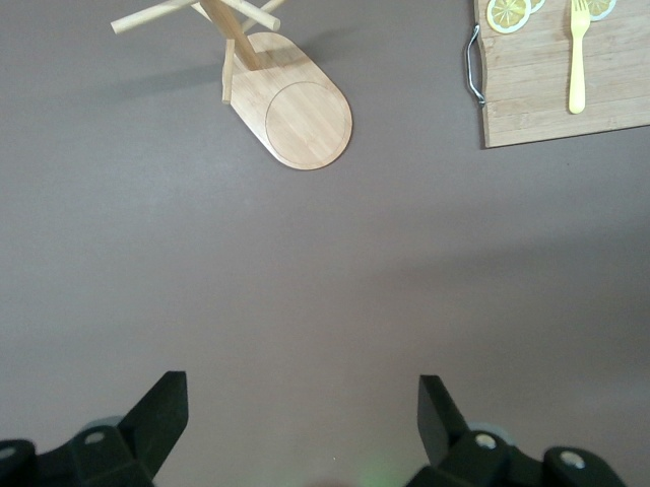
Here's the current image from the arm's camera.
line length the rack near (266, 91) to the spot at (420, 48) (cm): 23.8
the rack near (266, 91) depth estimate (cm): 57.9
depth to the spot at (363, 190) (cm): 61.1
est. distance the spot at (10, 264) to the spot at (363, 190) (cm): 57.4
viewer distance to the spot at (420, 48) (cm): 58.0
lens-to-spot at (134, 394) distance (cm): 66.0
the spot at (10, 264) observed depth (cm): 62.4
